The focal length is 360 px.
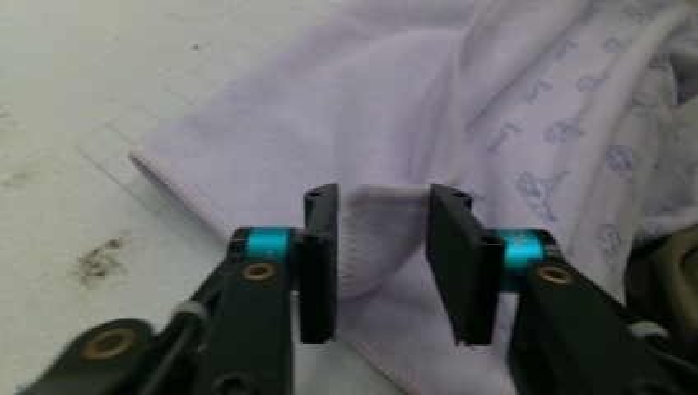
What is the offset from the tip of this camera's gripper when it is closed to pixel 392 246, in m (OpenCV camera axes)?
(0.006, 0.010, 0.013)

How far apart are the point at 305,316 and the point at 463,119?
155 mm

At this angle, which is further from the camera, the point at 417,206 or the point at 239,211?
the point at 239,211

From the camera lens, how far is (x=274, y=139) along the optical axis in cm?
18.7

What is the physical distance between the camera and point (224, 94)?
0.199 metres

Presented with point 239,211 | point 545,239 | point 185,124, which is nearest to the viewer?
point 545,239

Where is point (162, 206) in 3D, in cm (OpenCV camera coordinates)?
(-8.9, 0.4, 16.8)

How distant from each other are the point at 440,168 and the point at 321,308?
11.7cm

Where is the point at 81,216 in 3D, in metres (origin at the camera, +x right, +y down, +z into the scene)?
(-0.124, 0.009, 0.165)

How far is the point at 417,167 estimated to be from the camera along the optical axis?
17.9 cm

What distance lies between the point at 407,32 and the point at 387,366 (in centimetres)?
21.4

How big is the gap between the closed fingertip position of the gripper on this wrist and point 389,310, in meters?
0.038

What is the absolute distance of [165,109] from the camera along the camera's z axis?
206 mm

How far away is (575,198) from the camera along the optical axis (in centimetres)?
16.8

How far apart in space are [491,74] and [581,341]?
200 millimetres

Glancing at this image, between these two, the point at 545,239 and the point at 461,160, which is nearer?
the point at 545,239

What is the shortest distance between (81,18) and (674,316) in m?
0.438

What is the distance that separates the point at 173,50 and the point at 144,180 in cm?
11.0

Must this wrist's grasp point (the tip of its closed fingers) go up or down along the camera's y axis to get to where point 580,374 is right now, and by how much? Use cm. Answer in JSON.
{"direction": "down", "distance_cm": 1.7}

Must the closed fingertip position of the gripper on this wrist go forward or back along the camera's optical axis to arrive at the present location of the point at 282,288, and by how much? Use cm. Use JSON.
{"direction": "back", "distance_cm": 4.9}

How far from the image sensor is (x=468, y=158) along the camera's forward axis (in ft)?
0.613

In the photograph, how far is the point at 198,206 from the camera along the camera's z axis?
0.516ft

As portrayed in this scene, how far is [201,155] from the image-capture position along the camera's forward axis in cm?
17.5

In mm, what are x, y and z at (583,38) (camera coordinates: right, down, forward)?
(169, -114, 255)

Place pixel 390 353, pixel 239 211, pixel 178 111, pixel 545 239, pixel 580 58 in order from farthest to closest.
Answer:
pixel 580 58, pixel 178 111, pixel 239 211, pixel 390 353, pixel 545 239

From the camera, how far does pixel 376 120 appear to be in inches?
7.72

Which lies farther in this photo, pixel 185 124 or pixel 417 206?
pixel 185 124
